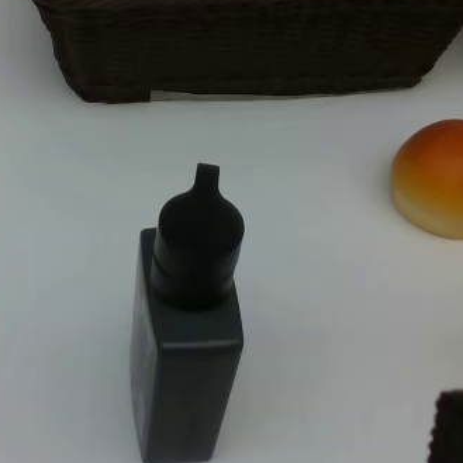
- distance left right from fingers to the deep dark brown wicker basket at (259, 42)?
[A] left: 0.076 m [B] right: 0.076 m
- B
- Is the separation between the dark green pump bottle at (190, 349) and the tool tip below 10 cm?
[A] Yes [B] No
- B
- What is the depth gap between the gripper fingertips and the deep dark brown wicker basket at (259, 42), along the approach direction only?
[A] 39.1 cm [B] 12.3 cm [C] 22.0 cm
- A
